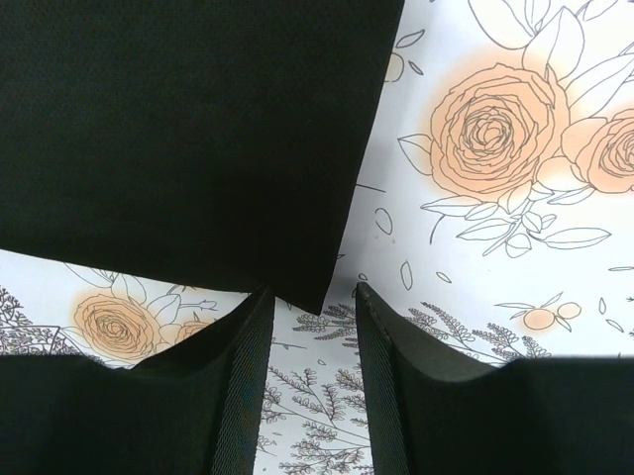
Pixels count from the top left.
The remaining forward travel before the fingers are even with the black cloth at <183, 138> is 2.3 cm.
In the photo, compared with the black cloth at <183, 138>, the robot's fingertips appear lower.
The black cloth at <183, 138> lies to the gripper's left.
